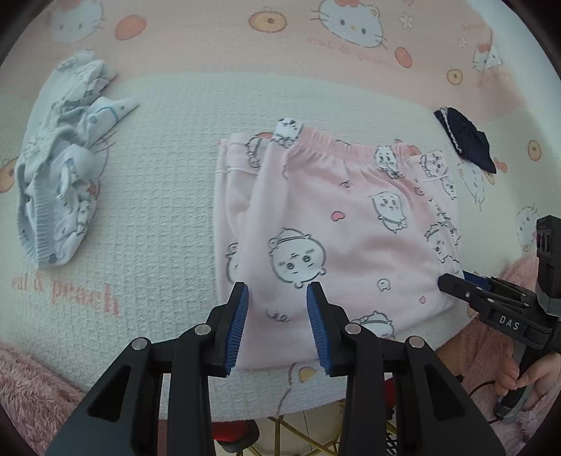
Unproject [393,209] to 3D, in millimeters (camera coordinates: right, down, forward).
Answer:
(113, -22, 188)

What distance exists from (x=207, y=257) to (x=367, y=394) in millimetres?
136

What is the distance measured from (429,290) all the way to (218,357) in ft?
0.68

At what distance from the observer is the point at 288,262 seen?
0.15 m

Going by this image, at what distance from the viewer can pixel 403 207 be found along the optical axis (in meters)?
0.19

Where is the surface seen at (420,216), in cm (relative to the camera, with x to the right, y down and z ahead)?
(15.5, -1.7, 19.7)

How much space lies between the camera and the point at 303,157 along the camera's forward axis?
0.18 meters

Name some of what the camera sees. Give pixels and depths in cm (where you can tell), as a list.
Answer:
- crumpled pale blue garment [60, 186]
- white waffle-weave blanket [158, 218]
- pink pants [337, 232]: 16.8 cm

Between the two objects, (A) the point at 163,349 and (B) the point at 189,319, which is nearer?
(A) the point at 163,349

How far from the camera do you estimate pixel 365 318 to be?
15.5cm

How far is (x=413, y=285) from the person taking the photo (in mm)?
173

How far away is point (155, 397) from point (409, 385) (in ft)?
0.28

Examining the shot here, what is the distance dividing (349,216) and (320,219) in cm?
2.7

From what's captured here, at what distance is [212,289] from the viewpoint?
0.15 meters

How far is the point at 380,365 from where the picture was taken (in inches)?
2.09

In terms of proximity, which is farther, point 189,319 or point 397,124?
point 397,124

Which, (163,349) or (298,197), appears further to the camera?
(298,197)

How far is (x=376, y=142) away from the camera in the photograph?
0.746ft
